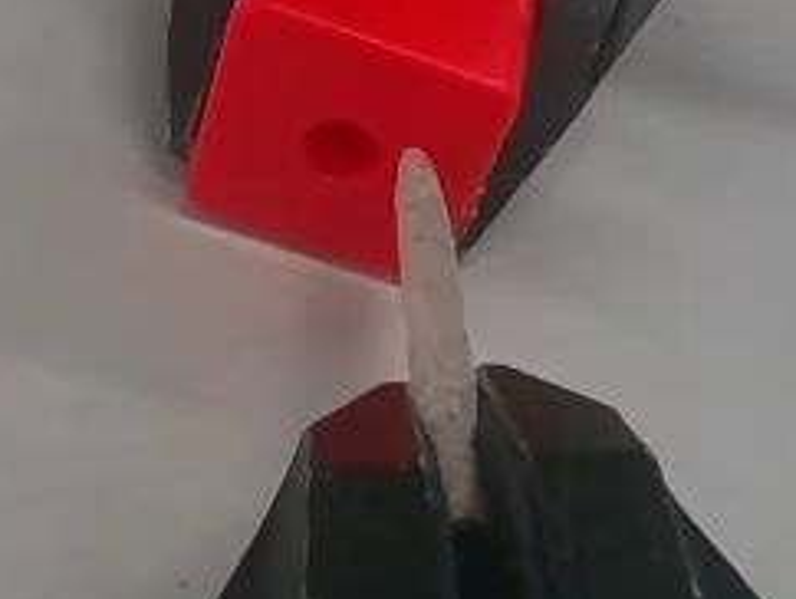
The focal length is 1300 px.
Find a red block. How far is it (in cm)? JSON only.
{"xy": [386, 4], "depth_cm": 12.4}
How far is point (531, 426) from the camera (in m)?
0.084
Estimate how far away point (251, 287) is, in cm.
13.5
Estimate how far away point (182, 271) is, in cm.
13.4
